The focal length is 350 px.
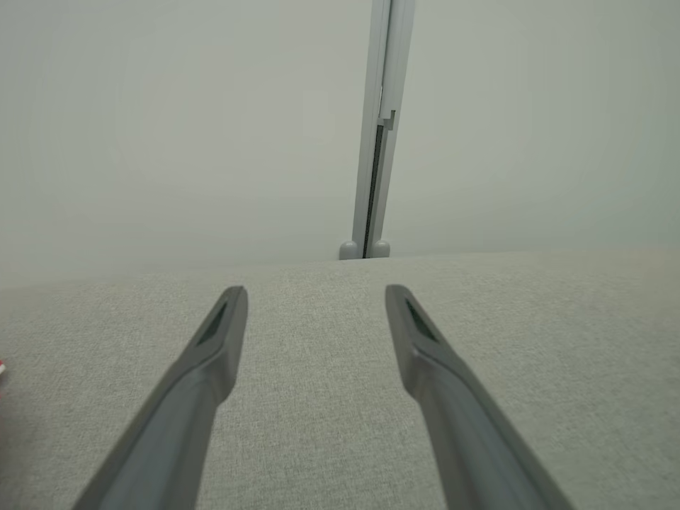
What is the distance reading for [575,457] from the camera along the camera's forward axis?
0.198 meters

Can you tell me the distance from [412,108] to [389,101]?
0.149 feet

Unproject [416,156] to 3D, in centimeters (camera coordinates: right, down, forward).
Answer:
(15.3, -19.6, 71.1)

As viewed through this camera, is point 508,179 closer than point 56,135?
No

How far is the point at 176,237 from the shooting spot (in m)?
0.684

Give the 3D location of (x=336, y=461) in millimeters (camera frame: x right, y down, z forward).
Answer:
(-2, 116, 189)

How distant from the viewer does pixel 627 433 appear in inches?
8.41

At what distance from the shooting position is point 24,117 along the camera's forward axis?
53.3 centimetres

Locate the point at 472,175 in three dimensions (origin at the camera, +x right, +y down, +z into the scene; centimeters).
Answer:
(28.0, -16.8, 75.4)

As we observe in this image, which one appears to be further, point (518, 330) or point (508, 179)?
point (508, 179)

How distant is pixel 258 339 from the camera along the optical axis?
0.276 m

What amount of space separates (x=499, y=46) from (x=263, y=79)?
42.5 cm

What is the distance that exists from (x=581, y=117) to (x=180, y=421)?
3.002ft

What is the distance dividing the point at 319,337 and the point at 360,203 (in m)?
0.493

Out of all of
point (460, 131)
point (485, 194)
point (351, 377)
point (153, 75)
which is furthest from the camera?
point (485, 194)

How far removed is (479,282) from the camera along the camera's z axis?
1.248 feet

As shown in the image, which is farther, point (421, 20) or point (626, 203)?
point (626, 203)

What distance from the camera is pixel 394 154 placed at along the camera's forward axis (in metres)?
0.700

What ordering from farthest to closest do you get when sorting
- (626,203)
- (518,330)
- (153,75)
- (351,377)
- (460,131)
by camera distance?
(626,203), (460,131), (153,75), (518,330), (351,377)

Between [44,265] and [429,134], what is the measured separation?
0.804m

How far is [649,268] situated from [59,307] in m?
0.679

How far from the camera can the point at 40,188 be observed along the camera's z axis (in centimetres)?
58.6

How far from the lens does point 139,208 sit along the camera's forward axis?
2.107 feet
